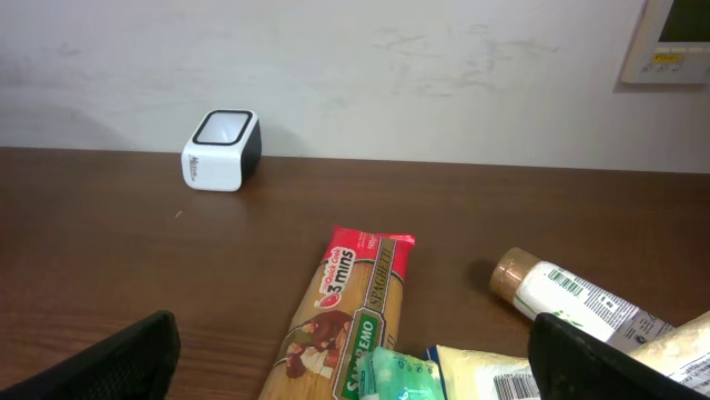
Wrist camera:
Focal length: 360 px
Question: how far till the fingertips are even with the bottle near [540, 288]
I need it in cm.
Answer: Approximately 16.8cm.

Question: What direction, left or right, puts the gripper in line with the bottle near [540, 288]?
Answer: Right.

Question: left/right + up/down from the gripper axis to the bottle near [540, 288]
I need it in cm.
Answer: Right: 15.5cm, then down: 11.9cm.

